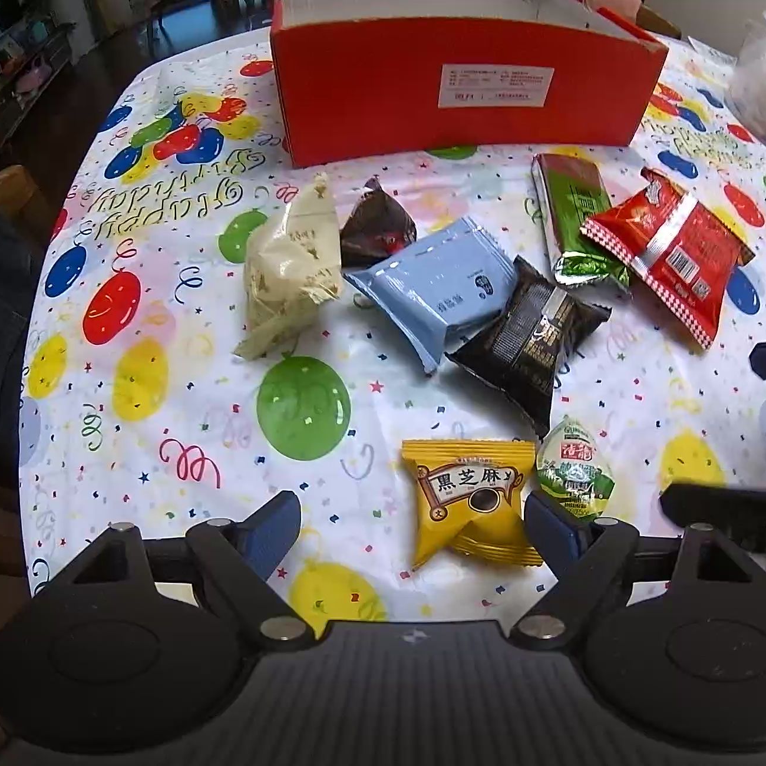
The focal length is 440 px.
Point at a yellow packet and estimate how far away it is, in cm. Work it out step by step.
Position in the image: (468, 482)
Opposite edges: (471, 441), (472, 553)
Size in the image = √((472 - 471)² + (553 - 441)²) = 112 px
Physical size ≈ 4.6 cm
Distance from the camera = focal length · physical size / size in the image = 440 · 4.6 / 112 = 18.1 cm
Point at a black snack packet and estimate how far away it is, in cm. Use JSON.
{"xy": [517, 355], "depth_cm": 18.7}
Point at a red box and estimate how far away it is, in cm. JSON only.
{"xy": [386, 83], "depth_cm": 22.5}
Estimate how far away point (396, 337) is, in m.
0.217
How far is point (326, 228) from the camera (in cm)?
19.7
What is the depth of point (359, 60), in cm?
20.4
